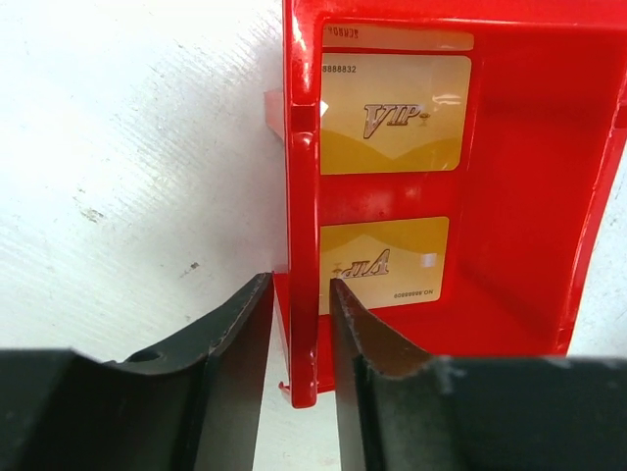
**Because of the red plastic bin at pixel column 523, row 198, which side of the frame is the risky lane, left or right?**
right

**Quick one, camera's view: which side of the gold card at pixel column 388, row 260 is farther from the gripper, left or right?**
right

